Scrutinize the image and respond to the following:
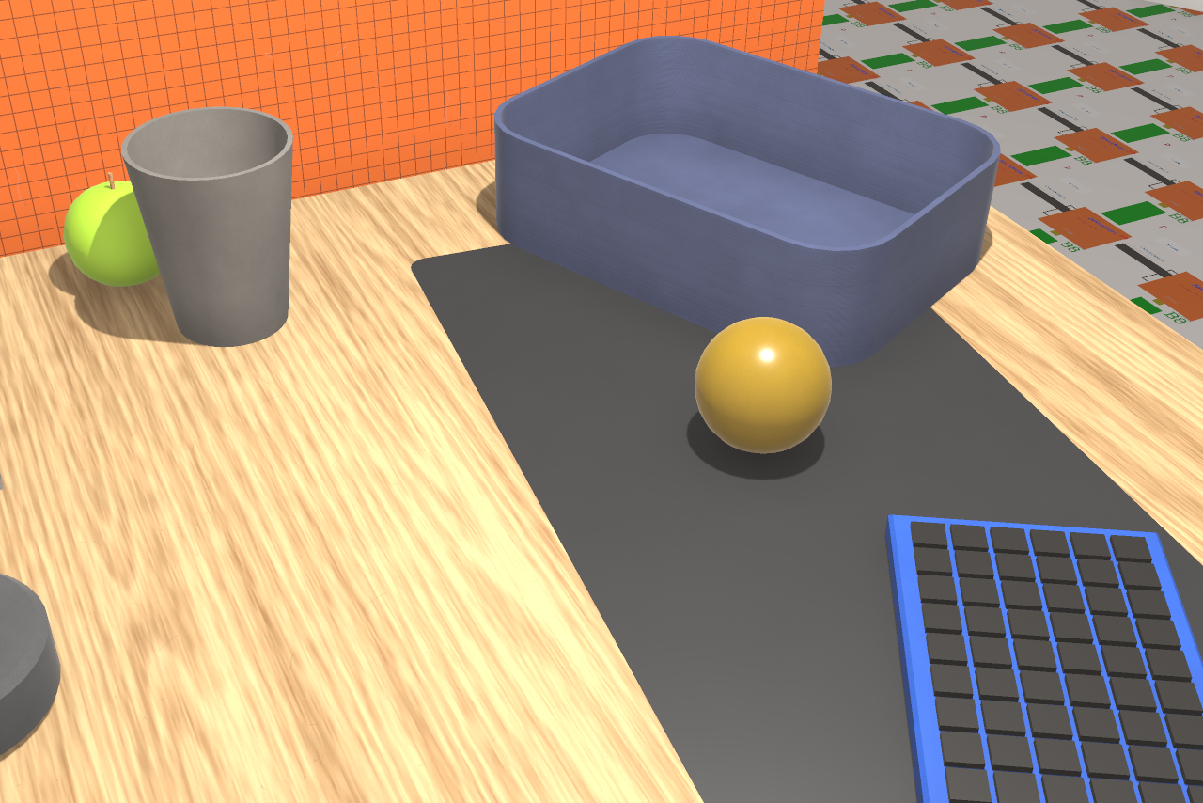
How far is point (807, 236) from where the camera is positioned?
96.8cm

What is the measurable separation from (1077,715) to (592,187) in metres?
0.427

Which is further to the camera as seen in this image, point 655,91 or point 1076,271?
point 655,91

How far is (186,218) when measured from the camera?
0.792 meters

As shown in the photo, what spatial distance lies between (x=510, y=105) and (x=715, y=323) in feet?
0.680

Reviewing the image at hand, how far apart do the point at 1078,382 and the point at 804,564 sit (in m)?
0.237

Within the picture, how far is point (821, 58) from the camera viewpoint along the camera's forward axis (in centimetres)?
312.0

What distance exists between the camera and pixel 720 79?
104.8 centimetres

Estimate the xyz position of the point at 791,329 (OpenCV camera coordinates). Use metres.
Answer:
(0.097, -0.037, 0.753)

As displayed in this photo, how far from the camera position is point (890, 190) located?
1000 millimetres

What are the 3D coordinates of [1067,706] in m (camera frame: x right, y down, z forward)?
(0.196, 0.128, 0.622)

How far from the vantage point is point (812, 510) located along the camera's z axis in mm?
745

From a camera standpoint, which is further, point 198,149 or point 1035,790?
point 198,149

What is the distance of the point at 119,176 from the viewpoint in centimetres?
97.1

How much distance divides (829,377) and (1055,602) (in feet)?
0.531

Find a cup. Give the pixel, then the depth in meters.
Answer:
(217,218), 0.793 meters

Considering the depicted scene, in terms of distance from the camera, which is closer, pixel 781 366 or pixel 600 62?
pixel 781 366

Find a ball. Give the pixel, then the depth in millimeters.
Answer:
[762,385], 735 millimeters

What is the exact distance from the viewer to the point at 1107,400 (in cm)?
83.0
